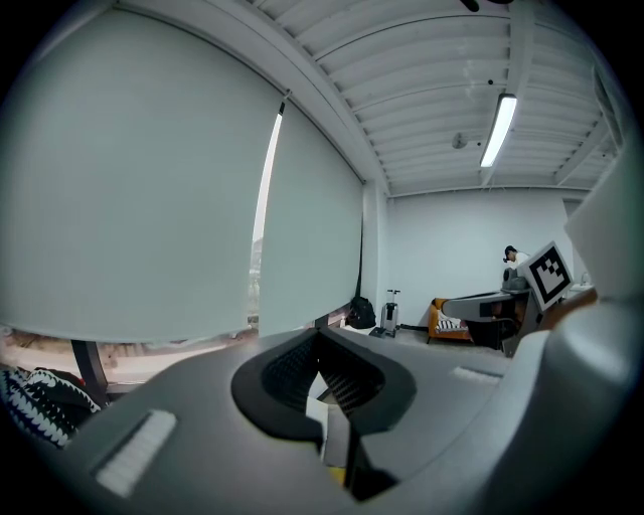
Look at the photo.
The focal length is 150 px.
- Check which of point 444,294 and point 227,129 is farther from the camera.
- point 444,294
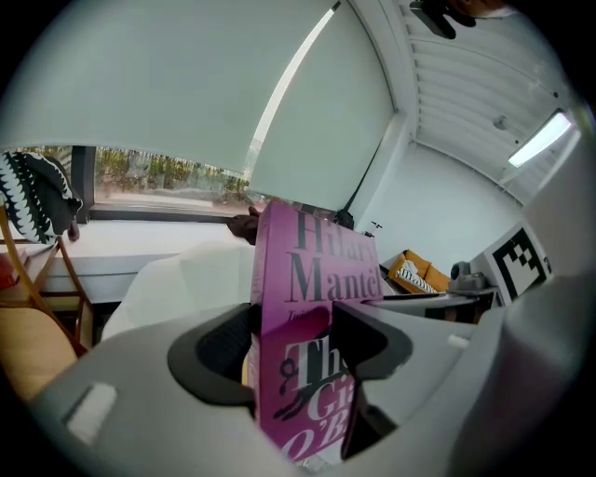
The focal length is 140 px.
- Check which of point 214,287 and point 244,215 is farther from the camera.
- point 244,215
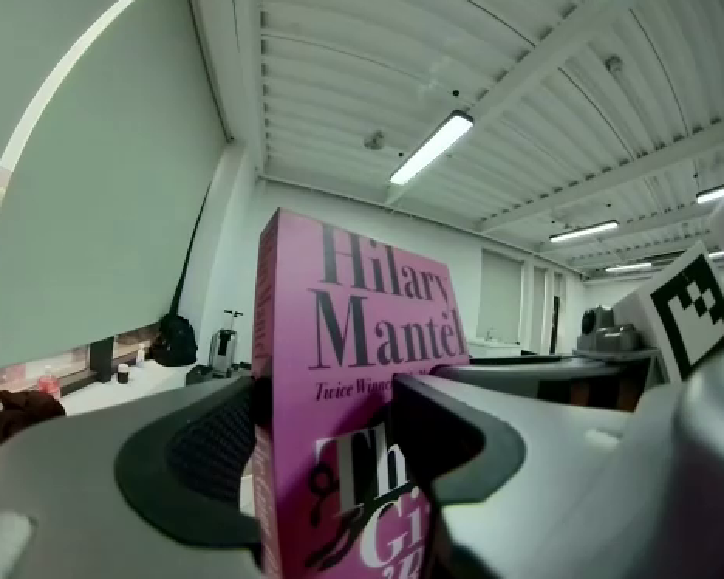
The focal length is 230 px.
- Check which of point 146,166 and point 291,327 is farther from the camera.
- point 146,166
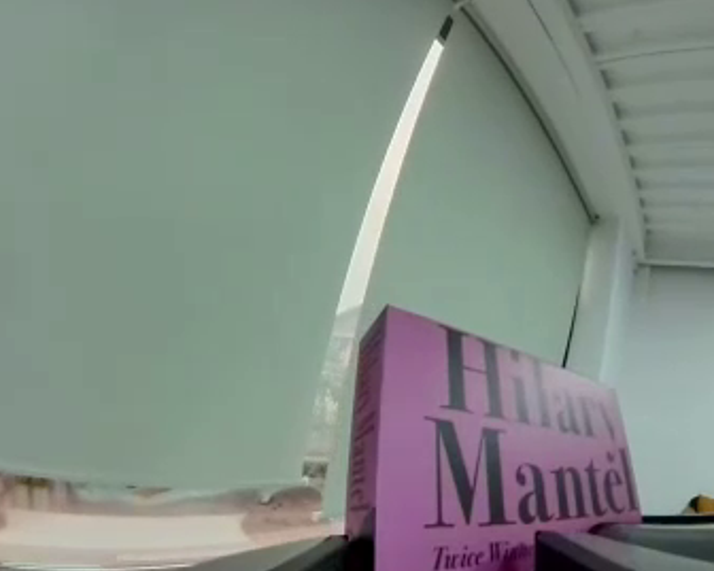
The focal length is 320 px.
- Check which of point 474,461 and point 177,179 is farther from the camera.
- point 177,179
